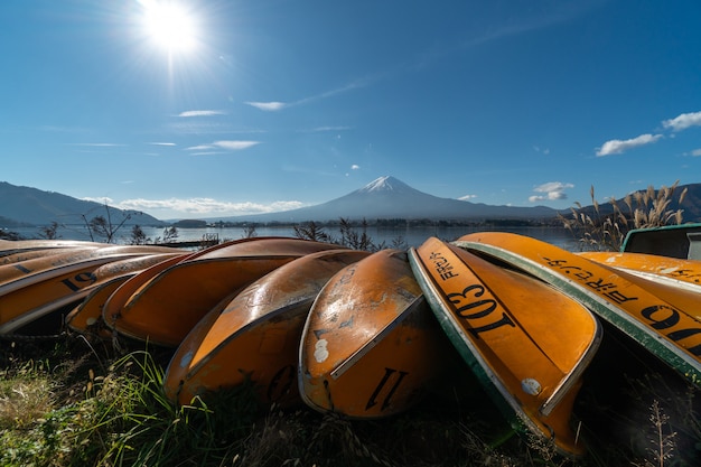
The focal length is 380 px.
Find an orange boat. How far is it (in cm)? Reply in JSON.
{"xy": [203, 287], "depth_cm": 334.3}
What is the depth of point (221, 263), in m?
3.44
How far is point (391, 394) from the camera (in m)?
2.59
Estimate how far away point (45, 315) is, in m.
3.53
